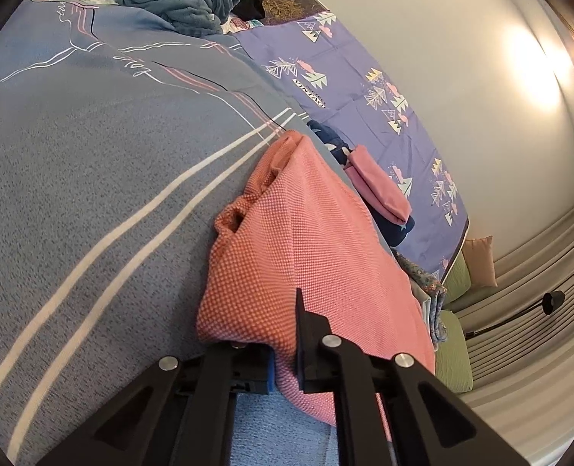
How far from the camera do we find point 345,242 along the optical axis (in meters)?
0.208

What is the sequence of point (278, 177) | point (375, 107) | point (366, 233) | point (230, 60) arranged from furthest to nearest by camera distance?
point (375, 107), point (230, 60), point (366, 233), point (278, 177)

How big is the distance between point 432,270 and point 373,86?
973 mm

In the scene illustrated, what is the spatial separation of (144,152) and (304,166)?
0.126 metres

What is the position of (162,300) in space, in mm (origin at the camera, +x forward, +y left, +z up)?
(75, 45, -24)

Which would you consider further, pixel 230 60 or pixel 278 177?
pixel 230 60

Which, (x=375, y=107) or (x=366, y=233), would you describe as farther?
(x=375, y=107)

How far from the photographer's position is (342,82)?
868mm

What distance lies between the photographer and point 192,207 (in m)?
0.108

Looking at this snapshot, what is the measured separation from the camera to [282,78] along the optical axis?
26.17 inches

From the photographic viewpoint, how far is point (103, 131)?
89 millimetres

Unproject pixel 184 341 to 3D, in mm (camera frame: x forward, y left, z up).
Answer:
(75, 38, -40)

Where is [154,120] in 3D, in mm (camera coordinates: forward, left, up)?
(121, 84, 72)

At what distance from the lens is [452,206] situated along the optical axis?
1.134 m

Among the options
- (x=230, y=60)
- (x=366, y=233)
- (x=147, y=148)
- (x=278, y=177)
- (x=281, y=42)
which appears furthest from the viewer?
(x=281, y=42)

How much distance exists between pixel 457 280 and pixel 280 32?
5.486ft

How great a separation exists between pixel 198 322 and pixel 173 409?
0.034 metres

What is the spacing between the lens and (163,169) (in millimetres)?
107

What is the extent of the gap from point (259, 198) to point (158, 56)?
0.340 meters

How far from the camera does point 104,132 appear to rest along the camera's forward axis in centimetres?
8.9

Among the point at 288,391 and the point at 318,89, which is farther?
the point at 318,89

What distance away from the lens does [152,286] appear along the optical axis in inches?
2.93

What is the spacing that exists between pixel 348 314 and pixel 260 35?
1001 mm
